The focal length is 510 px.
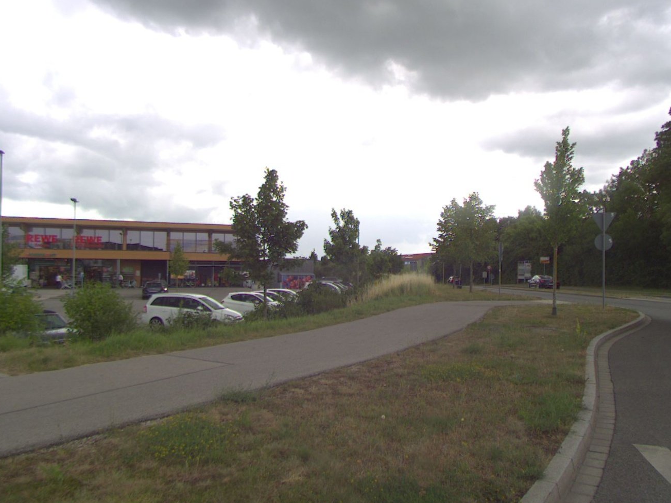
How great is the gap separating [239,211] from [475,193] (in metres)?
18.4

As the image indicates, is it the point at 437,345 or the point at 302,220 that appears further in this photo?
the point at 302,220

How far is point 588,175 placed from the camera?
49.6ft

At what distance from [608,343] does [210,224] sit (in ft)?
206

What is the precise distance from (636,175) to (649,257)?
46.2 feet

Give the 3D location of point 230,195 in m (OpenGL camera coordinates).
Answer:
(-4.00, 2.07, -19.67)

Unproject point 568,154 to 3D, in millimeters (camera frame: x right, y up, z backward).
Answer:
(6773, 2701, -14804)

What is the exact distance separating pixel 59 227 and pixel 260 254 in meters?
57.1

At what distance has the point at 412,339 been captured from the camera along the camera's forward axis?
9.53 m

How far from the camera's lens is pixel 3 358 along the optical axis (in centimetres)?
773

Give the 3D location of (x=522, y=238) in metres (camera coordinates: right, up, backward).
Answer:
(27.76, 1.85, -75.48)

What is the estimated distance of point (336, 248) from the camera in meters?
33.0

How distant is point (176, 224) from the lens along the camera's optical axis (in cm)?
6693

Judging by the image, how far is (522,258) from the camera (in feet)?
244

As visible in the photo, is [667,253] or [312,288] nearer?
[312,288]

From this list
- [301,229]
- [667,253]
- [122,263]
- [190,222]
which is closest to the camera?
[301,229]

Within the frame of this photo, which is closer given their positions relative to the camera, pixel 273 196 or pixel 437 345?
pixel 437 345

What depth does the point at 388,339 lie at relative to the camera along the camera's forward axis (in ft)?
31.7

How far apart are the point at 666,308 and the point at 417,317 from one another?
1050 cm

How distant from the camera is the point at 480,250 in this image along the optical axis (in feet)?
106

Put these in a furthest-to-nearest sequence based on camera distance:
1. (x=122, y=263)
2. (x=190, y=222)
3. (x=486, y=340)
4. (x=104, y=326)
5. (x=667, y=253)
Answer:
1. (x=190, y=222)
2. (x=122, y=263)
3. (x=667, y=253)
4. (x=104, y=326)
5. (x=486, y=340)

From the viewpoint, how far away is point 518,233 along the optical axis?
76814 millimetres

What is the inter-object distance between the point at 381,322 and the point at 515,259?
70799 millimetres
